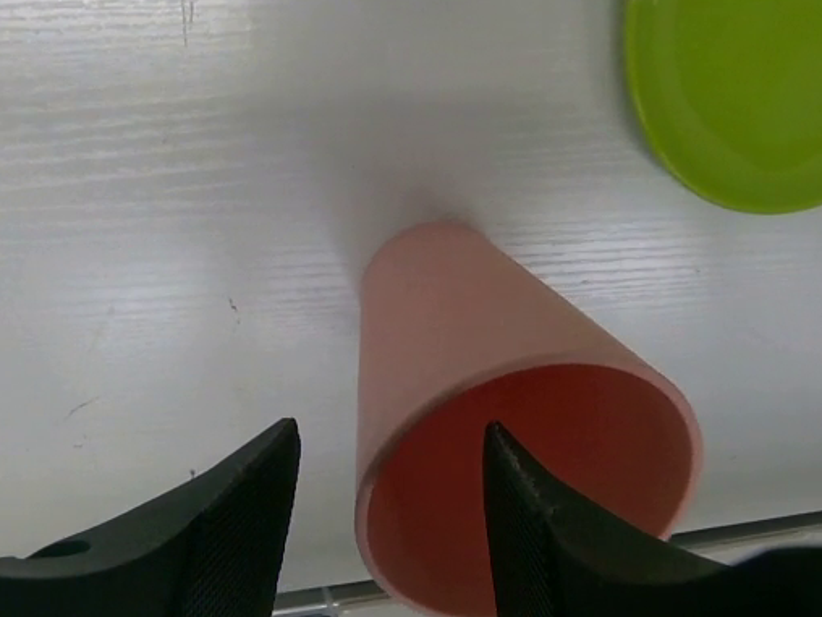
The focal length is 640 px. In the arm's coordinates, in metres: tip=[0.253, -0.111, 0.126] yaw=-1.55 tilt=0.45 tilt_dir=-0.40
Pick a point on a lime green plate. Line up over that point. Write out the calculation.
Lime green plate: pixel (780, 75)
Where the gripper would land: (386, 428)
Offset right in the picture ~ 0.162 m
Offset up in the picture ~ 0.071 m
Picture right, in the arm's axes = (cos(yaw), sin(yaw)) = (cos(-1.55), sin(-1.55)) = (0.021, -1.000)
Picture up, in the arm's axes = (-sin(yaw), cos(yaw)) = (1.000, 0.021)
Move = offset right * picture right + offset up * picture up = 0.162 * (0.021, -1.000) + 0.071 * (1.000, 0.021) = (0.074, -0.161) m
Goal = tip + move = (0.253, -0.111) + (0.074, -0.161) = (0.327, -0.272) m
Length of the move = sqrt(0.074**2 + (-0.161)**2) = 0.177 m
Already lined up (within 0.02 m)? 0.177 >= 0.02, so no
